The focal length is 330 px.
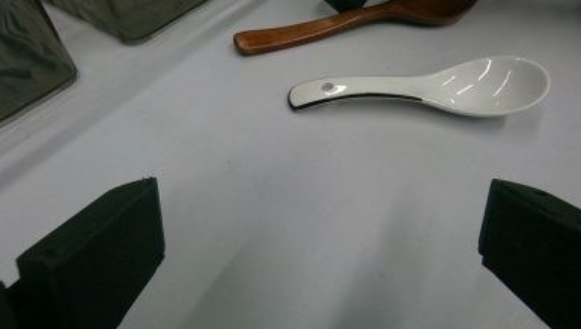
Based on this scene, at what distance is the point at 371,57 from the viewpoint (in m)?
0.205

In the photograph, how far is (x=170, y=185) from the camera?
14.1 cm

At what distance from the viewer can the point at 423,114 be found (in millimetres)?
179

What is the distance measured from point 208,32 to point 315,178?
0.124 metres

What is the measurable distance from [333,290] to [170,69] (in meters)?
0.145

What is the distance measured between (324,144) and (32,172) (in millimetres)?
130

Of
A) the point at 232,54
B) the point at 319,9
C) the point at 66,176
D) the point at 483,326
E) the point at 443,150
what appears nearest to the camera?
the point at 483,326

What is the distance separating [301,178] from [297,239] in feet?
0.098

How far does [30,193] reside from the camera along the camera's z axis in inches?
5.28

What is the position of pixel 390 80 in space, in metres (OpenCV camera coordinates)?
(0.053, -0.045, 0.173)

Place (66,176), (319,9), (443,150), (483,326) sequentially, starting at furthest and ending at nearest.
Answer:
1. (319,9)
2. (443,150)
3. (66,176)
4. (483,326)

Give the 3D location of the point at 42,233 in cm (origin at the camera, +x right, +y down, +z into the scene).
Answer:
(-9.5, 2.7, 12.4)

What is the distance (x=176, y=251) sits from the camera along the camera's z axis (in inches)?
4.90

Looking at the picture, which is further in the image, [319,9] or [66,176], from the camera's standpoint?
[319,9]

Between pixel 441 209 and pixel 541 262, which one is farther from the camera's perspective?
pixel 441 209

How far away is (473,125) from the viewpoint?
0.177 m

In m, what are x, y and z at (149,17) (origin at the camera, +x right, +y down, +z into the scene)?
(-0.082, -0.086, 0.190)

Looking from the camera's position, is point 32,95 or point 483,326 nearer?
point 483,326

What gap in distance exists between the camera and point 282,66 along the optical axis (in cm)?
19.3

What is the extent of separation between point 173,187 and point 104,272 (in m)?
0.080

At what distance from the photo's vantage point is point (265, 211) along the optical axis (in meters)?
0.138

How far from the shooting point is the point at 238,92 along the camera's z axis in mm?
178

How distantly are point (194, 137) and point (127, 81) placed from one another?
5.6cm
